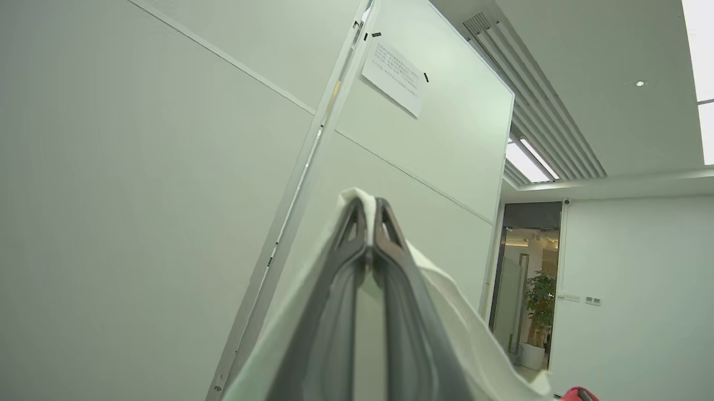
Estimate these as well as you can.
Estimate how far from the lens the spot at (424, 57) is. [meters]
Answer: 1.017
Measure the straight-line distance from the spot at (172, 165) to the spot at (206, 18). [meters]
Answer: 0.358
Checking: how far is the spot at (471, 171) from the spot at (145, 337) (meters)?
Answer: 1.167
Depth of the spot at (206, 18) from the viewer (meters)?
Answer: 0.628
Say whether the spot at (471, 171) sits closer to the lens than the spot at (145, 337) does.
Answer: no
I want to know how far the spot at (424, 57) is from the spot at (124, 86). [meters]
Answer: 0.922
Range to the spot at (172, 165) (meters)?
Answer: 0.594
